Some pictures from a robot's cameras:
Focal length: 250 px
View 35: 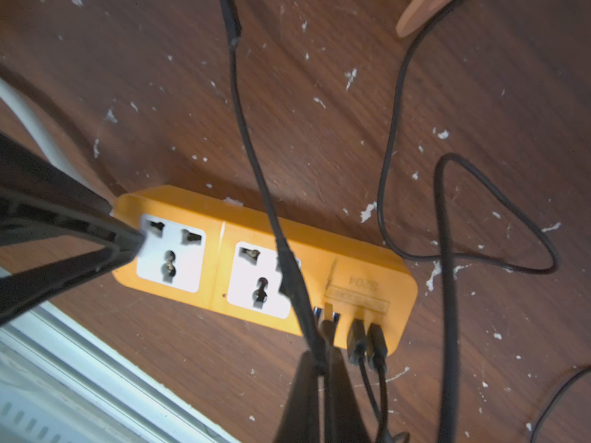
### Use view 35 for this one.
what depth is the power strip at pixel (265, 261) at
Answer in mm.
about 125mm

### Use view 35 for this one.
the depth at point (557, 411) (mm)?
about 161mm

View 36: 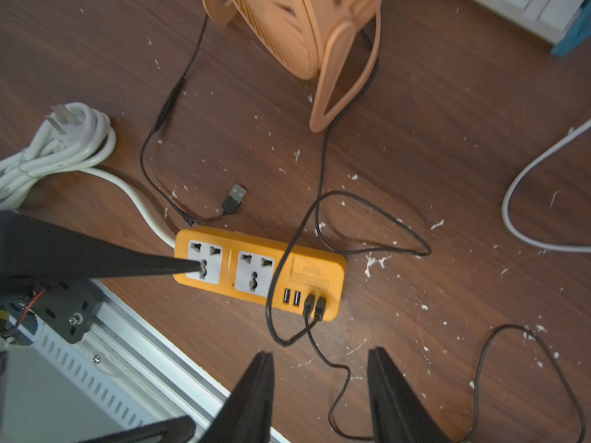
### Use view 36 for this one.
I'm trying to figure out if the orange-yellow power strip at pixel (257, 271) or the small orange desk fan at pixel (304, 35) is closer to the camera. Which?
the small orange desk fan

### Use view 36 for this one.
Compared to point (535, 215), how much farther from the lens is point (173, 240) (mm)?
about 76mm

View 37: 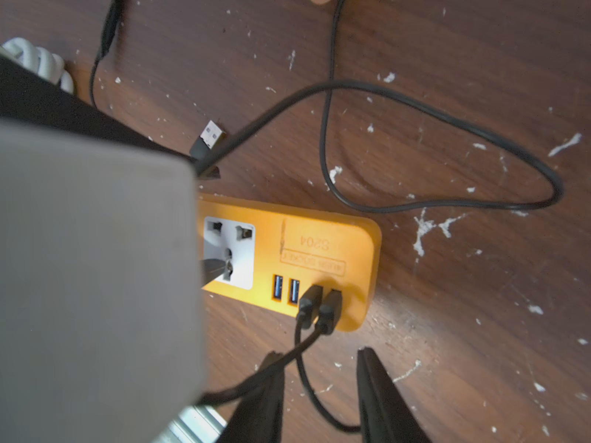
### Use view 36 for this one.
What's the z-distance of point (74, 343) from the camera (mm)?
about 319mm

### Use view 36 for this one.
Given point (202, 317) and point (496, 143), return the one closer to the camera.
point (496, 143)

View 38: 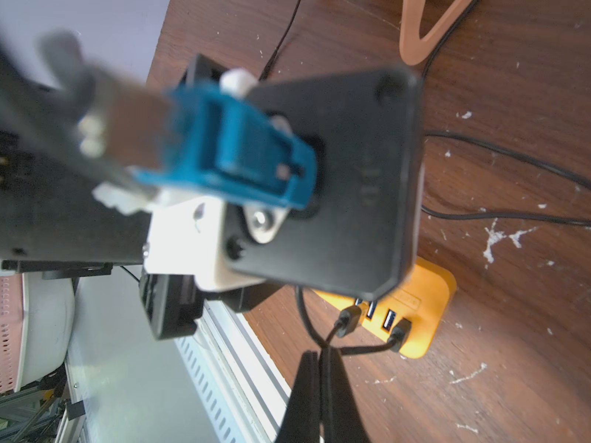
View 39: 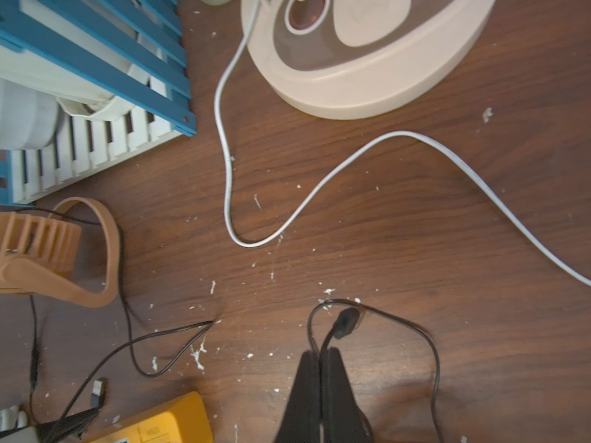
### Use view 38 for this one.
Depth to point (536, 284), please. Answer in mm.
about 126mm

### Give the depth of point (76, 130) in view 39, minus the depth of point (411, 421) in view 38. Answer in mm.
152mm

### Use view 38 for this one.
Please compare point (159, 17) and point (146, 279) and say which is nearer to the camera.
point (146, 279)

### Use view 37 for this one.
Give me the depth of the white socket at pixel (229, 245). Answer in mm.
about 139mm

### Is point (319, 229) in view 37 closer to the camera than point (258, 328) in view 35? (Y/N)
Y

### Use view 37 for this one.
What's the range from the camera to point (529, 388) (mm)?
about 114mm

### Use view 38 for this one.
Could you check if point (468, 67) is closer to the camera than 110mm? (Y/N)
N

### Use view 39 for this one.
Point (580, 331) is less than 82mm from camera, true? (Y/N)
N

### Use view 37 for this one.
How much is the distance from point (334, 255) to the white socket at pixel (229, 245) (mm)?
about 59mm

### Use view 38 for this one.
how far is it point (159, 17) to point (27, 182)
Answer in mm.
about 523mm

